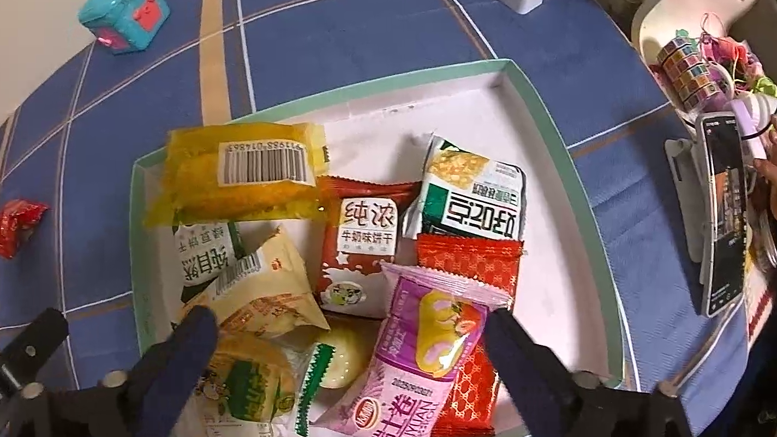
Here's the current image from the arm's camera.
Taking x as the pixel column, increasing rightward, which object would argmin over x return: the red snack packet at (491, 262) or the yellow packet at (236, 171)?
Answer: The yellow packet.
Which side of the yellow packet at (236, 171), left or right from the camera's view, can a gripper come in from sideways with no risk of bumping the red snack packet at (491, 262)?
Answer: Left.
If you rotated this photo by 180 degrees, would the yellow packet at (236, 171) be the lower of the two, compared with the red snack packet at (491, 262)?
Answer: Yes.
